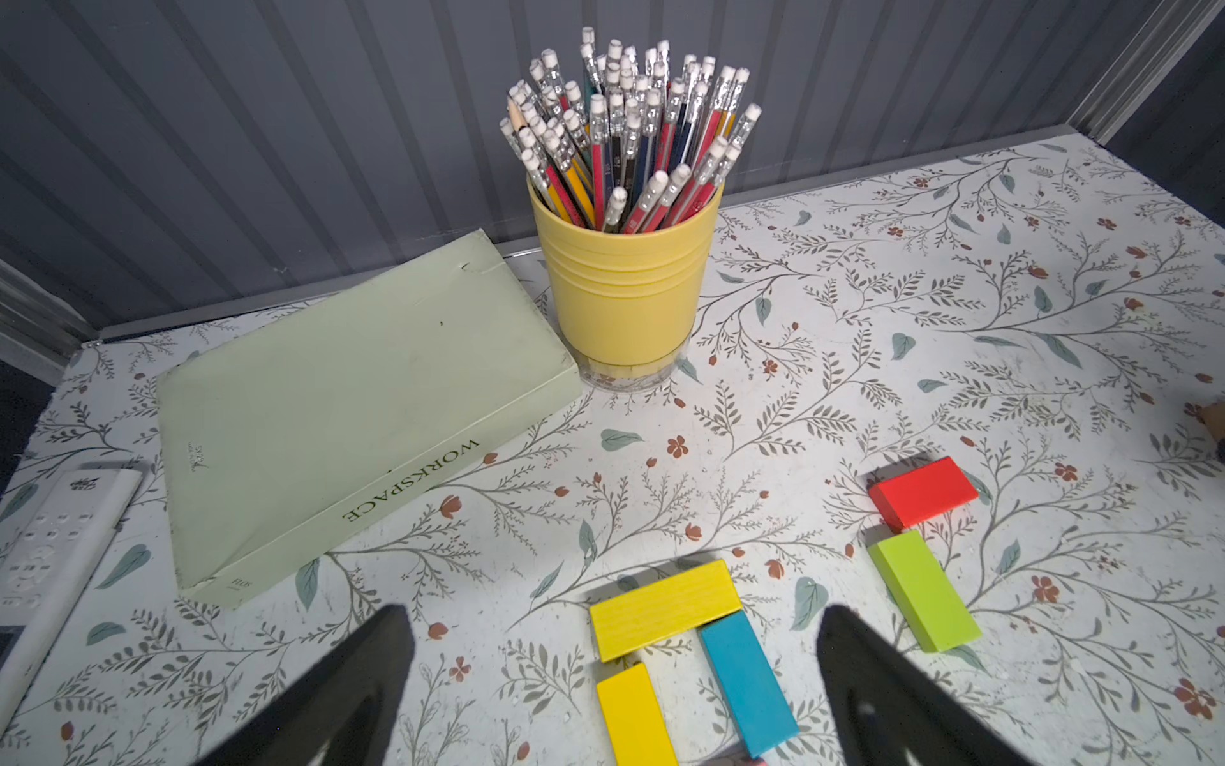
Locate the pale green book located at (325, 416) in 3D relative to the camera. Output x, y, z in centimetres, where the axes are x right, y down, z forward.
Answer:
(-20.4, 2.4, 30.5)
